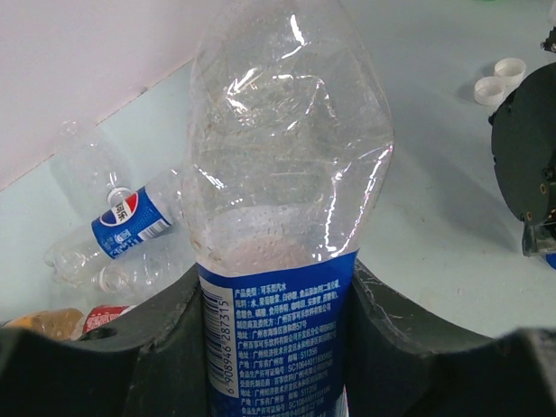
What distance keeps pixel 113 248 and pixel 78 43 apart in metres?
0.347

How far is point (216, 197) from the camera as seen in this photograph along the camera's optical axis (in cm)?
8.9

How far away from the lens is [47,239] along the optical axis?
55.5 centimetres

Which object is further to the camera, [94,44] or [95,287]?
[94,44]

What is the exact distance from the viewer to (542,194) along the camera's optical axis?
15.3 cm

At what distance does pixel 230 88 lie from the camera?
91mm

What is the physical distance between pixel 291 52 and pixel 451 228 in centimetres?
32.5

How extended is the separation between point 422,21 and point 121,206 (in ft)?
1.532

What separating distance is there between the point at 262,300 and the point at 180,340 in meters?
0.021

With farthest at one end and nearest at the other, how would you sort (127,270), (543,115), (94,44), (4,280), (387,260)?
(94,44), (4,280), (127,270), (387,260), (543,115)

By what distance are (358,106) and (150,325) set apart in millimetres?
70

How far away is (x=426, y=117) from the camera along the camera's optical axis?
443 millimetres

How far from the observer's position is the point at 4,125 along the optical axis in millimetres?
614

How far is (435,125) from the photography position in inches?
17.06

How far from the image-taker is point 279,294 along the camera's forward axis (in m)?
0.092

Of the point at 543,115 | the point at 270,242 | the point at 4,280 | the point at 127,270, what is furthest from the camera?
the point at 4,280

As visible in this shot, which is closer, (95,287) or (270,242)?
(270,242)

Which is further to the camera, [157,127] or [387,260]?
[157,127]

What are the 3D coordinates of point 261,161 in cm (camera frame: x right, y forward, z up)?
(-0.4, 9.0, 1.1)

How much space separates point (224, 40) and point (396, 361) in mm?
80

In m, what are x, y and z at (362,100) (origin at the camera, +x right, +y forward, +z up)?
(0.021, 0.097, 0.027)

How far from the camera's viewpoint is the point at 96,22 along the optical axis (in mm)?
583

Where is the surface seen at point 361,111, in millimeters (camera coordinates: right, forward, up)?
(21, 97, 24)
